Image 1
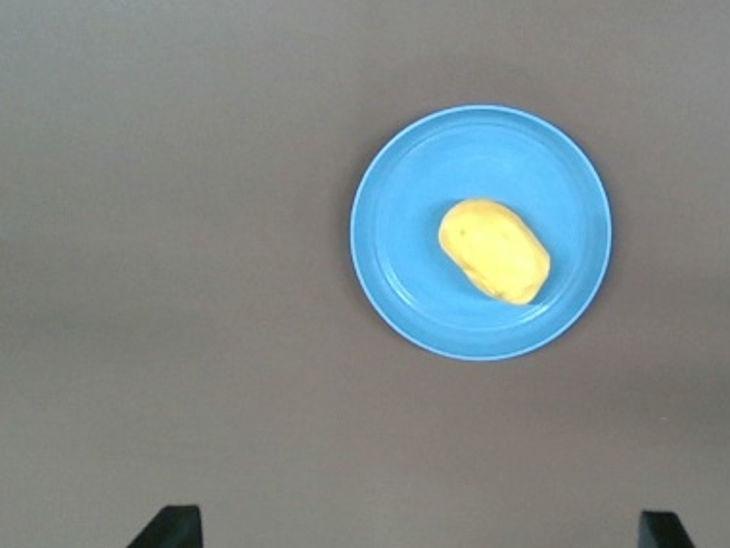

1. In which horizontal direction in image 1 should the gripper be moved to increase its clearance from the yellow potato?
Left.
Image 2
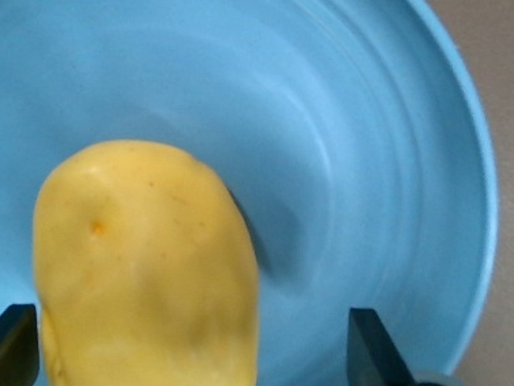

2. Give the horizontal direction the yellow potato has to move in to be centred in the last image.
Right.
